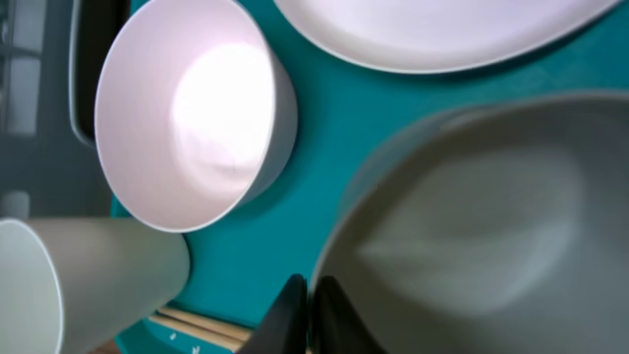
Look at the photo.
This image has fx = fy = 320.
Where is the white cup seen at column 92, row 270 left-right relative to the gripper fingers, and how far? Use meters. 0.101 meters left
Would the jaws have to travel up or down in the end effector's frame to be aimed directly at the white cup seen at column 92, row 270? down
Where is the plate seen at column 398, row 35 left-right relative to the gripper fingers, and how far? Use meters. 0.042 meters right
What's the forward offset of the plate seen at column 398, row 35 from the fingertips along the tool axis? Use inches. 3.9 inches
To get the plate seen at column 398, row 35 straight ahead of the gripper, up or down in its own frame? up
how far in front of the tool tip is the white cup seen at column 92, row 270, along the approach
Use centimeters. 4.2 centimeters
